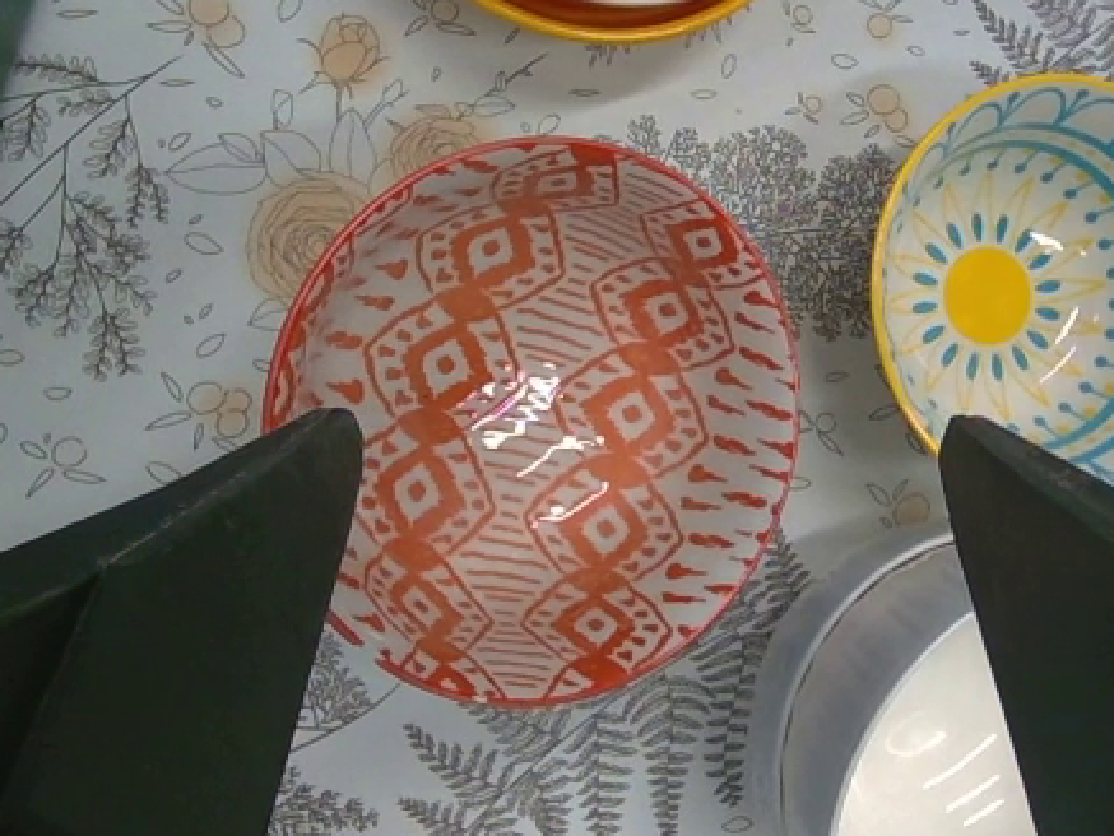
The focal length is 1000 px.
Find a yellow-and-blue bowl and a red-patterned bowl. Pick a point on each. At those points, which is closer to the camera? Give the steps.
Yellow-and-blue bowl: pixel (1061, 281), depth ≈ 32.0 cm
Red-patterned bowl: pixel (531, 421), depth ≈ 25.1 cm
Comparison: 25.1 < 32.0
Closer to the camera: red-patterned bowl
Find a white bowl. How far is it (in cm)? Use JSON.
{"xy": [934, 765], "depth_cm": 26.7}
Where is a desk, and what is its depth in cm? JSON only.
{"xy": [118, 205], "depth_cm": 26.7}
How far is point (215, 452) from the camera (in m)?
0.27
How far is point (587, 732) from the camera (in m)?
0.29
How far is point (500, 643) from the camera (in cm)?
21.6
